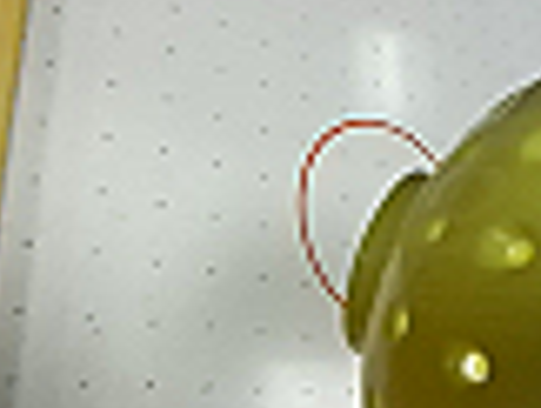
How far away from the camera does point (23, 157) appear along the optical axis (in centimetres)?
24.3

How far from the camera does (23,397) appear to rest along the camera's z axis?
8.62 inches

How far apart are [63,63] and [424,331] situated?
20.7 cm

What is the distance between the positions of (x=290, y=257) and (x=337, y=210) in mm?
41

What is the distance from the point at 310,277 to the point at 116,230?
0.097 m

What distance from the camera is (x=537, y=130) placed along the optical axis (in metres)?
0.113

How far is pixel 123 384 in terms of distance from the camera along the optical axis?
23.8 centimetres

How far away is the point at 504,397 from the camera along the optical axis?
0.099 m

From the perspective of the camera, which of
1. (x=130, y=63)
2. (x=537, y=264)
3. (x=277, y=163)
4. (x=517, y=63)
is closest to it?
(x=537, y=264)

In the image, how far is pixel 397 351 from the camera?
119 millimetres

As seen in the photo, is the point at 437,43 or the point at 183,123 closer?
the point at 183,123

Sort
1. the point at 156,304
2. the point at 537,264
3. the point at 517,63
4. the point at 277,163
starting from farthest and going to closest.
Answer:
the point at 517,63 > the point at 277,163 > the point at 156,304 > the point at 537,264

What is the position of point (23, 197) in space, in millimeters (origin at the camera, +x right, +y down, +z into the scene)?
(-94, -2, 239)

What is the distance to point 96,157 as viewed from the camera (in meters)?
0.259

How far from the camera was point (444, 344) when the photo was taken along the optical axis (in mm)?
109

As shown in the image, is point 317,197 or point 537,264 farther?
point 317,197

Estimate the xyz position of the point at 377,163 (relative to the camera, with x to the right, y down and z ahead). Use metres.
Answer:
(0.061, -0.023, 0.342)

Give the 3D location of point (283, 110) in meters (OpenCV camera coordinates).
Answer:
(0.007, -0.048, 0.318)

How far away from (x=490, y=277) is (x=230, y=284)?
0.181 metres

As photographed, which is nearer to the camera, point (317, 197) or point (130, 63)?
point (130, 63)

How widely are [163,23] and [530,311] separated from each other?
0.241 meters

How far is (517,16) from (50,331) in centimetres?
40.9

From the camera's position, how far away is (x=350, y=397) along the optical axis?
0.289 metres
